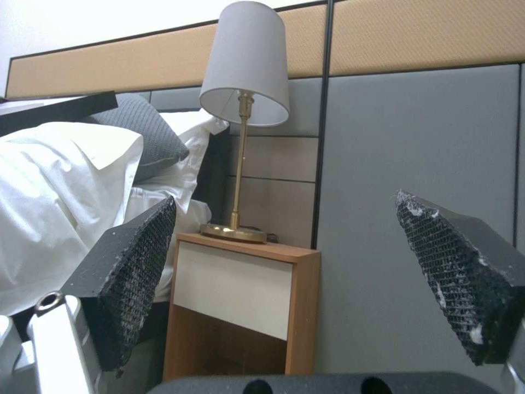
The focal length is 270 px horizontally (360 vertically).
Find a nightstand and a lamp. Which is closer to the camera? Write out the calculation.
Nightstand: pixel (240, 306), depth ≈ 69.9 cm
Lamp: pixel (244, 71), depth ≈ 82.9 cm
Depths: 69.9 < 82.9
Closer to the camera: nightstand
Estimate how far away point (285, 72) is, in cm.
88.9
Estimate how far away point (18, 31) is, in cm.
180.9
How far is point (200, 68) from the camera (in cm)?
123.8
